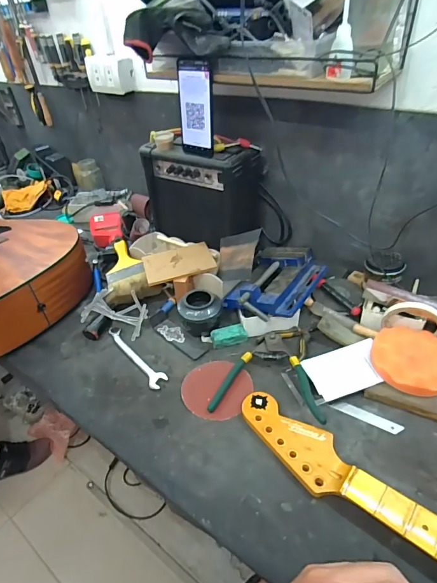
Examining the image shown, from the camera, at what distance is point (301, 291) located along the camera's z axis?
0.726 meters

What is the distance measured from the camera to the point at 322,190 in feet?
2.555

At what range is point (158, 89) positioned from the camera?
36.88 inches

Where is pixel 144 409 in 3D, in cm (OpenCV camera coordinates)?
(-12.2, 19.4, 59.9)

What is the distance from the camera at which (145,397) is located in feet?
2.025

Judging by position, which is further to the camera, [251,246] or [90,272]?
[90,272]

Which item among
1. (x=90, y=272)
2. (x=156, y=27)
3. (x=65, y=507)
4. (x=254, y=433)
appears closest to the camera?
(x=254, y=433)

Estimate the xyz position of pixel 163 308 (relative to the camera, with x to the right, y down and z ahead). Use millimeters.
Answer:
(-116, 37, 773)

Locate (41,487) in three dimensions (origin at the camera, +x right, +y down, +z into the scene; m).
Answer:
(-0.615, 0.683, 1.246)

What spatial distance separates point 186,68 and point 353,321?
1.785ft

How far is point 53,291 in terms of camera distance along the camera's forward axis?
74.8 centimetres

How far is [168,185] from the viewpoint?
83.7 centimetres

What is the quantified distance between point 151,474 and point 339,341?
388 millimetres

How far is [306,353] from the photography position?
26.10 inches

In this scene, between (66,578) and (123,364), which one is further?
(66,578)

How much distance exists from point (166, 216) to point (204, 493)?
610 mm

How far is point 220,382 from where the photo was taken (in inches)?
24.72

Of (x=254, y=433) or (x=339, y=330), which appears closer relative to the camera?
(x=254, y=433)

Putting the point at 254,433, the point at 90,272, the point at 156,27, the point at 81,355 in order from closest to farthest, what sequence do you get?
the point at 254,433, the point at 156,27, the point at 81,355, the point at 90,272

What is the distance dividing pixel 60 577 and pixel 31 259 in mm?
982

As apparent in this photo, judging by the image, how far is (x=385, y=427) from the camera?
21.70 inches

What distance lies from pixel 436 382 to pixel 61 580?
1.184 meters

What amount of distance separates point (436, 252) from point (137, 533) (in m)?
1.143
